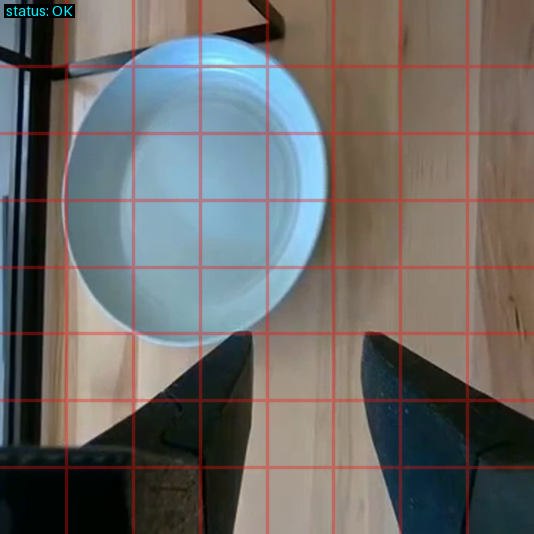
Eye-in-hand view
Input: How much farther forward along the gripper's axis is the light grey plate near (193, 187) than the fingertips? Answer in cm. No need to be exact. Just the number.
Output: 23
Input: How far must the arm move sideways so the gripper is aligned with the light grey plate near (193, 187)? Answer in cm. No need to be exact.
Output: 6 to the left
